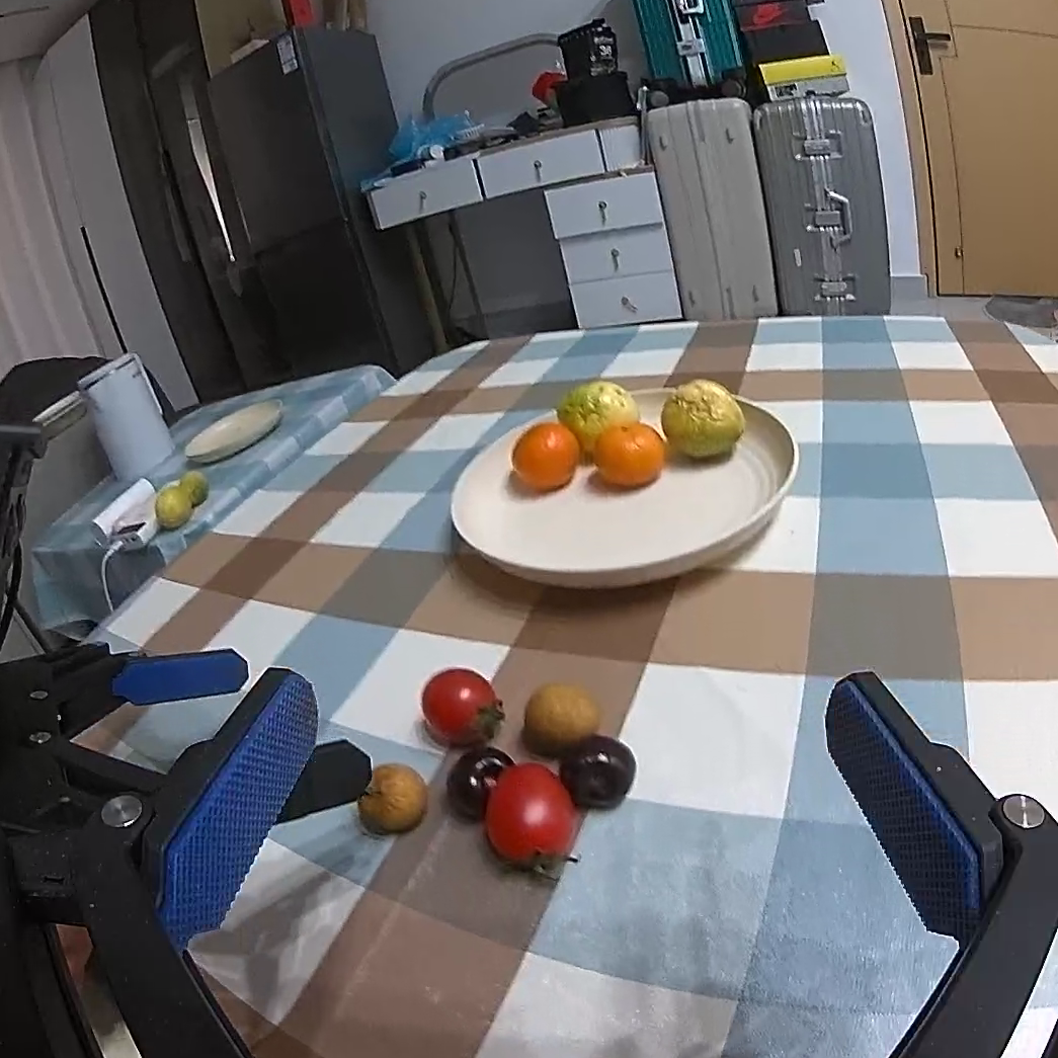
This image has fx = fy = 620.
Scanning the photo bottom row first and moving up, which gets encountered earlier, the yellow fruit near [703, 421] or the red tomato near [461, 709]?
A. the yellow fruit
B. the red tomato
B
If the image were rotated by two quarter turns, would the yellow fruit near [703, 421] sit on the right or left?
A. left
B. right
A
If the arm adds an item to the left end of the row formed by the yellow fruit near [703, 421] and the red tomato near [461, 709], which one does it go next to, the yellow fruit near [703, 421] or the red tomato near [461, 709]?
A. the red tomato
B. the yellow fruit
A
